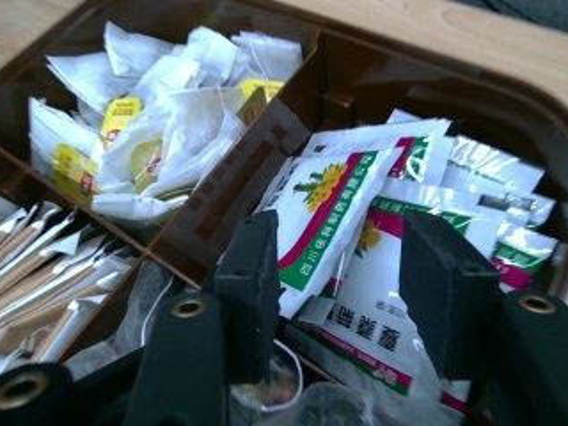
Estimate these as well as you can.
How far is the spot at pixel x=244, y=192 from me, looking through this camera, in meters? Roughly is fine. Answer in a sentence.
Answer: In this image, the depth of the spot at pixel x=244, y=192 is roughly 0.18 m.
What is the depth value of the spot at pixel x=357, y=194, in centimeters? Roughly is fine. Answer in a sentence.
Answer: The camera sees the spot at pixel x=357, y=194 at a depth of 14 cm.
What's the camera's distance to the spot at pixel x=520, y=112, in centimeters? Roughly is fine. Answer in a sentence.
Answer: The estimated depth of the spot at pixel x=520, y=112 from the camera is 15 cm.
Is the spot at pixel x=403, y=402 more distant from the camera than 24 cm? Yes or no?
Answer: no
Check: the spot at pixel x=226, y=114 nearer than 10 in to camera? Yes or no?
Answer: yes
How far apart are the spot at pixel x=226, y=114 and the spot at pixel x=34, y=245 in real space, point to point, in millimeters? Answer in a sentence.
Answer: The spot at pixel x=226, y=114 and the spot at pixel x=34, y=245 sit about 101 mm from each other.
